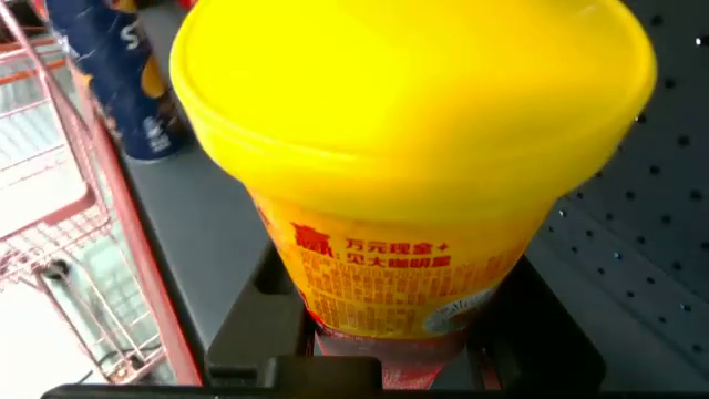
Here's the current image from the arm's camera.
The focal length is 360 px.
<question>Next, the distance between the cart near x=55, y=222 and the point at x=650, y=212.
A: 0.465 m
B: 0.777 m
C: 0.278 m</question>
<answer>B</answer>
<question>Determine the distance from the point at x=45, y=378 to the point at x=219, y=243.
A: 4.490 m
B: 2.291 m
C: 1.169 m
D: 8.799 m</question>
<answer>C</answer>
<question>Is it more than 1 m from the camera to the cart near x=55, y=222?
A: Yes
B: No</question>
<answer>B</answer>
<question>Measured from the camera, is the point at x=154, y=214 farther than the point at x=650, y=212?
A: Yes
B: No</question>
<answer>A</answer>
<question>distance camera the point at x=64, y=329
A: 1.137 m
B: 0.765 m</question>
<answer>A</answer>
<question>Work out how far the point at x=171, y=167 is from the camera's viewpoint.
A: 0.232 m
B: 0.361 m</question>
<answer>B</answer>
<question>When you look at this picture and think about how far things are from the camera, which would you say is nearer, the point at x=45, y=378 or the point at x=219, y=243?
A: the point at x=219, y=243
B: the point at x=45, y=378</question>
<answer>A</answer>
